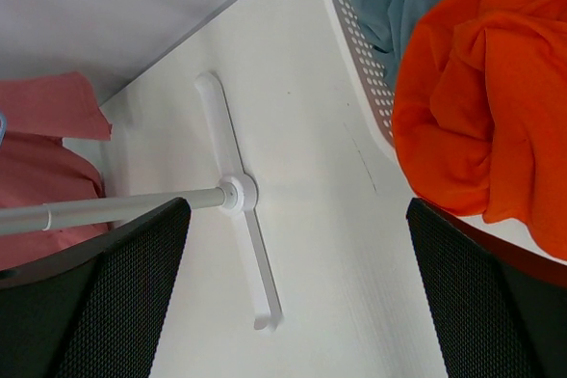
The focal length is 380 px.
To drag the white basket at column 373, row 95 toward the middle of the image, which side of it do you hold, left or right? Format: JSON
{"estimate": "left"}
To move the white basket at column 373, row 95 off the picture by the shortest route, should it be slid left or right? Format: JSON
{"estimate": "right"}
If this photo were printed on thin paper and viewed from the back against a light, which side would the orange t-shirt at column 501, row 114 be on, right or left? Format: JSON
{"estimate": "left"}
